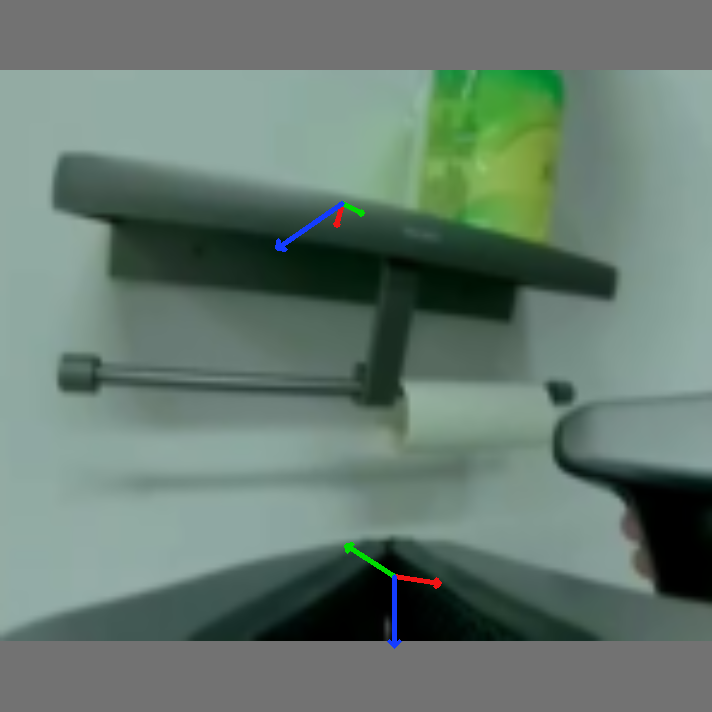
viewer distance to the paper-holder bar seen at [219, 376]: 17.1 cm
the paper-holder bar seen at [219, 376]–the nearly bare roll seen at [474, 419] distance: 12.8 cm
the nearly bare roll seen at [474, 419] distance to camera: 20.4 cm
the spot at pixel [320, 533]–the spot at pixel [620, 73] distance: 49.0 cm
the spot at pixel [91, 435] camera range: 22.1 cm
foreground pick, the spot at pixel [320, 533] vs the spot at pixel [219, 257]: The spot at pixel [219, 257]
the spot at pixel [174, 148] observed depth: 20.2 cm
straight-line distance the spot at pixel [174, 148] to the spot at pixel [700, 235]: 53.6 cm
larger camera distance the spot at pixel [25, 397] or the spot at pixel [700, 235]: The spot at pixel [700, 235]
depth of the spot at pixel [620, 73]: 28.6 cm
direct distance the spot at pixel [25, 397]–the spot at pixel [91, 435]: 4.6 cm
